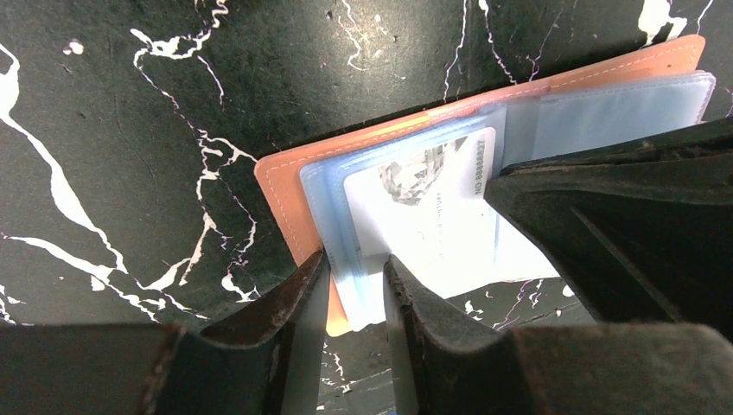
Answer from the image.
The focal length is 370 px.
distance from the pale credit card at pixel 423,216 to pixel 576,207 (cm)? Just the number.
5.2
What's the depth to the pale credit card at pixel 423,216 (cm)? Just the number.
14.0
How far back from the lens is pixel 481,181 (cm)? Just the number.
13.7
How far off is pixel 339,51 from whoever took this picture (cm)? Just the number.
10.4
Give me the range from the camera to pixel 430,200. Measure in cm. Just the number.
13.6
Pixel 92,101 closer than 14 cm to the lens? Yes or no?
Yes.
